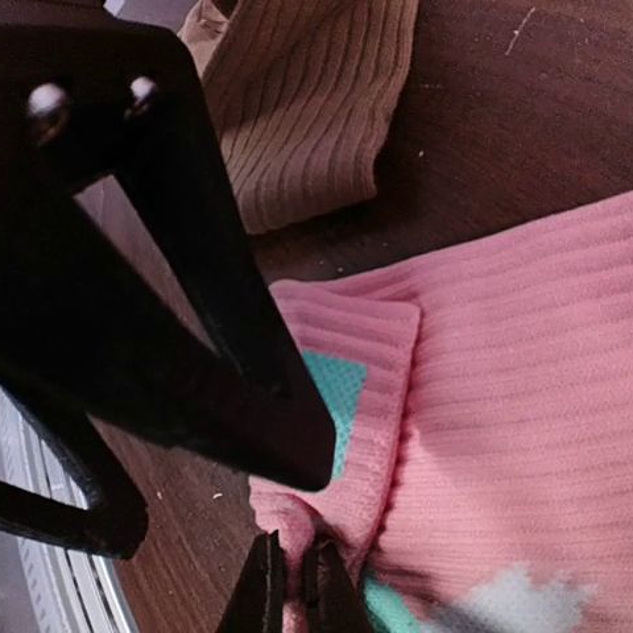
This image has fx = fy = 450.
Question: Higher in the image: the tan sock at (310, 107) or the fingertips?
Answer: the tan sock at (310, 107)

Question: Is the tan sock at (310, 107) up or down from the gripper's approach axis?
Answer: up

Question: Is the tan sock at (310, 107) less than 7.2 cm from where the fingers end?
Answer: no

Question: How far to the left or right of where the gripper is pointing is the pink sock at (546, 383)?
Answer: right 4.3 cm

